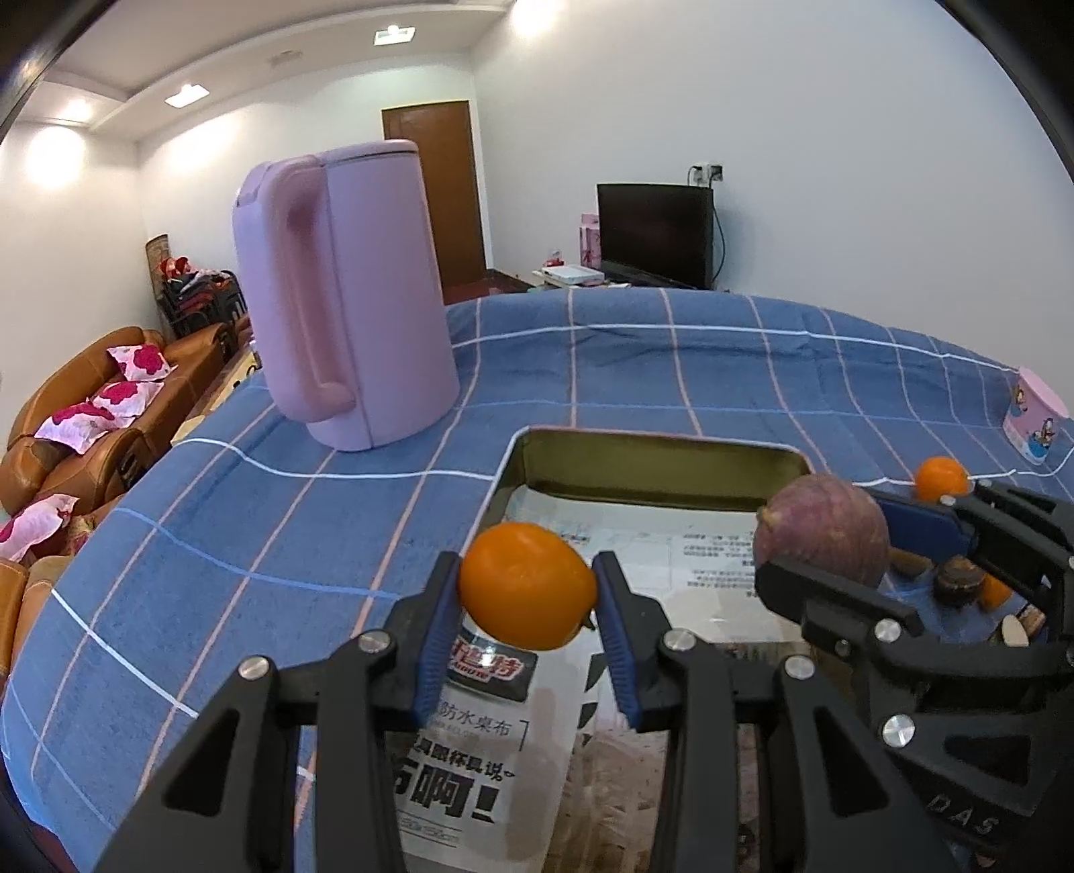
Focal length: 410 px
<question>Between the pink kettle and the orange seen at 527,589, which would max() with key set to pixel x return, the pink kettle or the orange seen at 527,589?</question>
<answer>the orange</answer>
<question>If a strip of tape covers one side edge of the picture far enough to hide the pink kettle but not the orange seen at 527,589, which edge is it on: left or right?</question>
<answer>left</answer>
<question>Held up at the same distance, which would hide a smaller area of the wall behind it, the orange seen at 527,589 or the pink kettle?</question>
<answer>the orange</answer>
<question>Would recording the width of the pink kettle in place of the width of the orange seen at 527,589 underestimate or overestimate the true width of the orange seen at 527,589?</question>
<answer>overestimate</answer>
<question>In a depth map coloured red for near and blue for far, would the pink kettle be redder than the orange seen at 527,589?</question>
<answer>no</answer>
<question>With view-space z negative in front of the camera, would the orange seen at 527,589 or the pink kettle have a z of smaller magnitude? Answer the orange seen at 527,589 or the pink kettle.</question>
<answer>the orange</answer>
